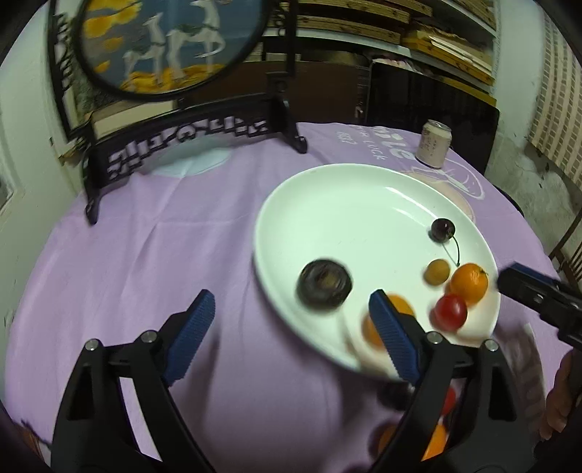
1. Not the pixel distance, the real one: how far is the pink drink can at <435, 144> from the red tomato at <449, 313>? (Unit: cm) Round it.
The actual distance between the pink drink can at <435, 144> and the red tomato at <449, 313> is close to 35 centimetres.
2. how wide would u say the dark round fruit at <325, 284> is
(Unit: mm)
Measured across, the dark round fruit at <325, 284> comes to 38 millimetres.
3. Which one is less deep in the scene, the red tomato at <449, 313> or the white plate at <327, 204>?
Weighing the red tomato at <449, 313> against the white plate at <327, 204> for camera distance, the nearer is the red tomato.
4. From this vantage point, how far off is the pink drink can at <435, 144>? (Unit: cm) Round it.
Looking through the camera, the pink drink can at <435, 144> is about 34 centimetres away.
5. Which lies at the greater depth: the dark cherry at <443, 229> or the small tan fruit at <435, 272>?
Comparing the small tan fruit at <435, 272> and the dark cherry at <443, 229>, the more distant object is the dark cherry.
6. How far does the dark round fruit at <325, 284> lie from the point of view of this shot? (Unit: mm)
The z-distance from the camera to the dark round fruit at <325, 284> is 154 millimetres.
